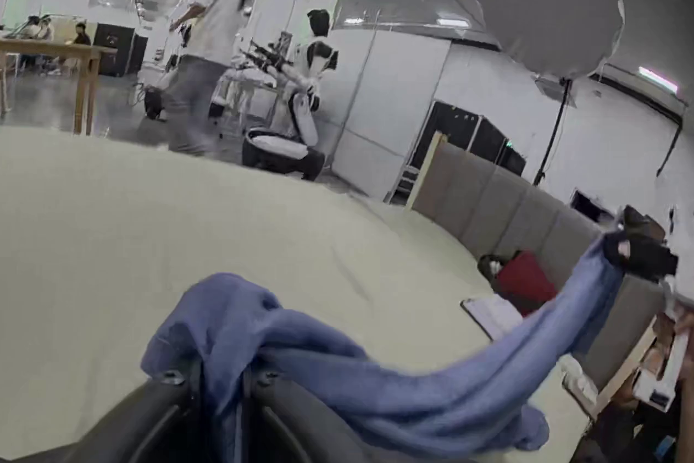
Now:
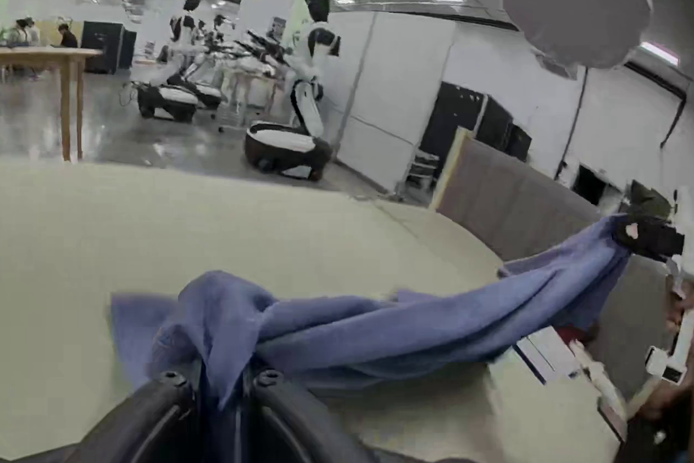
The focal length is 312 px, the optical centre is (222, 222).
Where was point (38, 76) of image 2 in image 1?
[49, 73]
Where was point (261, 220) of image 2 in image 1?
[242, 190]
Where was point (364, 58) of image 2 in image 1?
[362, 73]
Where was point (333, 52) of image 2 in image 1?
[330, 65]
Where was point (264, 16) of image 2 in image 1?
[271, 30]
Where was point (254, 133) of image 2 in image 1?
[251, 138]
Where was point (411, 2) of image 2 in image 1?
[417, 24]
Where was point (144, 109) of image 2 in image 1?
[150, 111]
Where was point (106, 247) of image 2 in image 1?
[113, 190]
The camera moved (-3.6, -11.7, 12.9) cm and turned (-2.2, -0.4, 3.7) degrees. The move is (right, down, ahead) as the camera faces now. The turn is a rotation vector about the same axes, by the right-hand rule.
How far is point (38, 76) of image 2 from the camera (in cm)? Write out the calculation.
Match in image 1: (49, 73)
Lens distortion: too large to triangulate
Estimated depth ≈ 514.7 cm
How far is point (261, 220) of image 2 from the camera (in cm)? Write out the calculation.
Match in image 1: (242, 190)
Lens distortion: small
With the camera's turn undone = (242, 190) rotated by (2.2, 0.4, -3.7) degrees = (242, 177)
Disparity in y = 177 - 220 = -43 px
Pixels from centre = 177 - 222 = -45 px
Depth = (focal length × move down - pixels from centre × move ahead) / disparity = (312 × (-11.7) - (-45) × 12.9) / (-43) = (-3650.4 - (-580.5)) / (-43) = -3069.9 / (-43) = 71.4 cm
